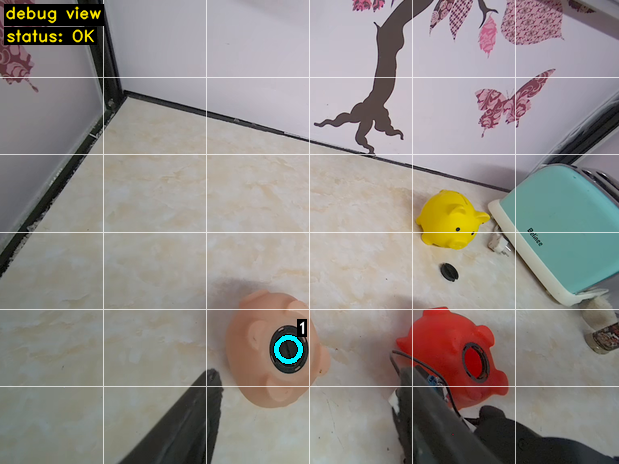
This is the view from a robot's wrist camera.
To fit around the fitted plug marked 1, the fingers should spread 0.043 metres.
